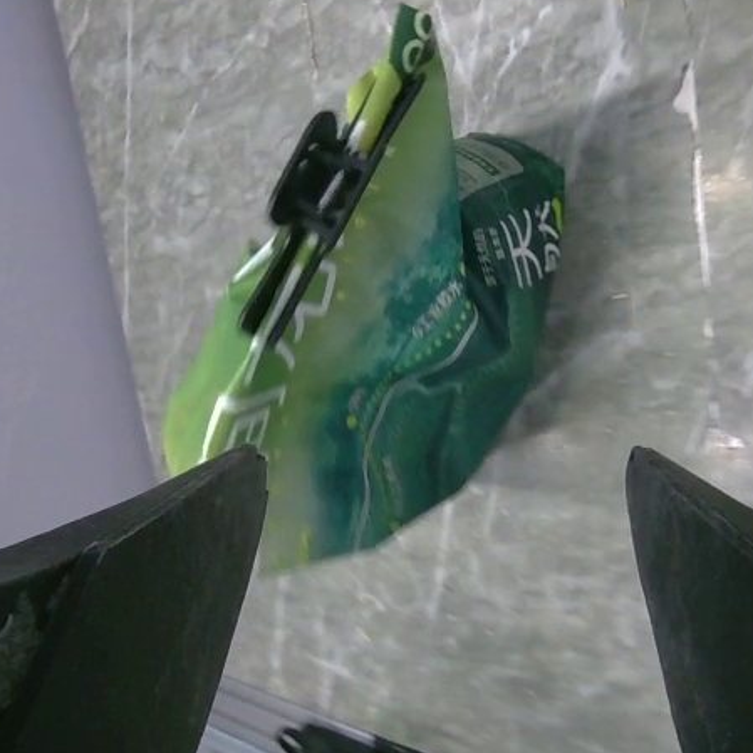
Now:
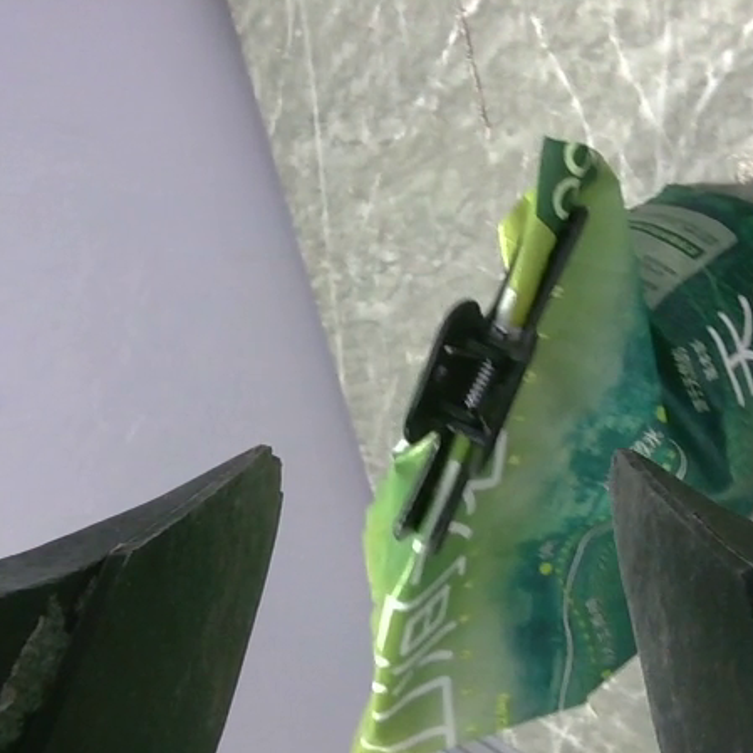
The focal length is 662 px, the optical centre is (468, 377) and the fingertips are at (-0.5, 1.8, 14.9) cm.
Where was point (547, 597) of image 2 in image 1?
[351, 448]
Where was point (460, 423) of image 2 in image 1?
[310, 220]
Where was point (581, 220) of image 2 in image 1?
[418, 85]
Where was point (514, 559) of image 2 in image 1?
[325, 406]
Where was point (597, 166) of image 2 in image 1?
[435, 46]
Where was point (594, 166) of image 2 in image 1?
[433, 43]
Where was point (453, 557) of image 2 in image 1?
[277, 382]
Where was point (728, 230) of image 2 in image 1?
[518, 162]
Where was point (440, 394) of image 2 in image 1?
[297, 190]
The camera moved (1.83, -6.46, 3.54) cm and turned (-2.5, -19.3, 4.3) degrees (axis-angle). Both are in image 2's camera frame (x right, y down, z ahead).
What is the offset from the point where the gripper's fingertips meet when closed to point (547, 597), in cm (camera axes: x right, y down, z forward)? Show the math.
In image 1: (351, 448)
Lens distortion: small
With the camera's turn undone = (351, 448) rotated by (2.5, 19.3, -4.3) degrees = (581, 419)
Disparity in y = 419 - 597 = -178 px
Pixels from centre = 419 - 377 = 42 px
Depth = (focal length × move down - pixels from centre × move ahead) / disparity = (662 × (-6.46) - 42 × 3.54) / (-178) = (-4276.52 - 148.68) / (-178) = -4425.2 / (-178) = 24.9 cm
Right of the camera = (x - centre x) × depth / focal length = (547 - 468) × 24.9 / 662 = 3.0 cm
Down from the camera = (y - centre y) × depth / focal length = (597 - 377) × 24.9 / 662 = 8.3 cm
From the fingertips = (right, down, depth) - fingertips = (3.0, 8.3, 24.9) - (-0.5, 1.8, 14.9) = (3.5, 6.5, 10.0) cm
Is that point where the fingertips would close? no
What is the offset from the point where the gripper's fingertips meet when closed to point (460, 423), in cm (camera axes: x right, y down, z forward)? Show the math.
In image 1: (310, 220)
Lens distortion: small
With the camera's turn undone = (310, 220) rotated by (2.5, 19.3, -4.3) degrees = (523, 197)
Disparity in y = 197 - 423 = -226 px
Pixels from centre = 197 - 377 = -180 px
Depth = (focal length × move down - pixels from centre × move ahead) / disparity = (662 × (-6.46) - (-180) × 3.54) / (-226) = (-4276.52 - (-637.2)) / (-226) = -3639.32 / (-226) = 16.1 cm
Right of the camera = (x - centre x) × depth / focal length = (460 - 468) × 16.1 / 662 = -0.2 cm
Down from the camera = (y - centre y) × depth / focal length = (423 - 377) × 16.1 / 662 = 1.1 cm
From the fingertips = (right, down, depth) - fingertips = (-0.2, 1.1, 16.1) - (-0.5, 1.8, 14.9) = (0.3, -0.7, 1.2) cm
Is that point where the fingertips would close? maybe
